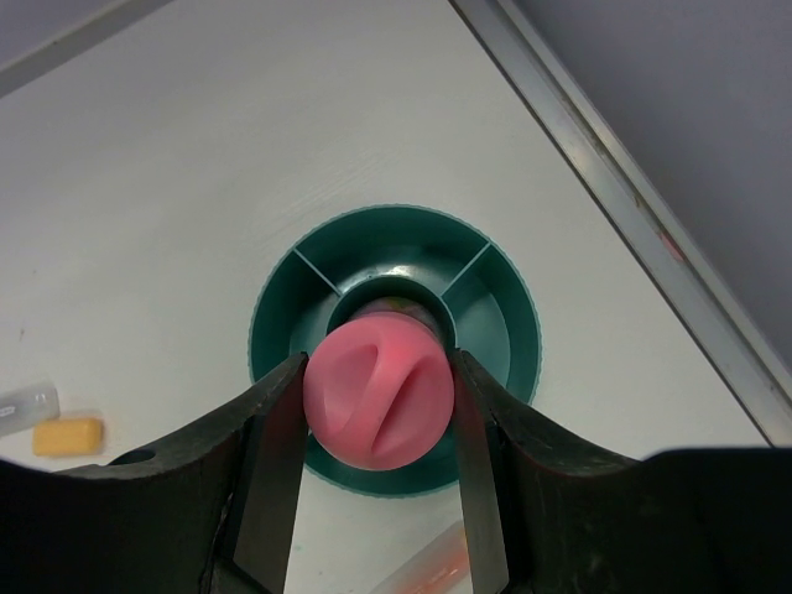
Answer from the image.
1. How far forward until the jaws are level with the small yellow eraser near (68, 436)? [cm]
The small yellow eraser near (68, 436) is 5.7 cm ahead.
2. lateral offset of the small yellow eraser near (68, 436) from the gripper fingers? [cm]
About 21.4 cm left, I think.
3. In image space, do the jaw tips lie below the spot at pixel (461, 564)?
No.
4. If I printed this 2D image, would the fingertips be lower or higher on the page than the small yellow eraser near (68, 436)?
In the 2D image, the fingertips appear higher than the small yellow eraser near (68, 436).
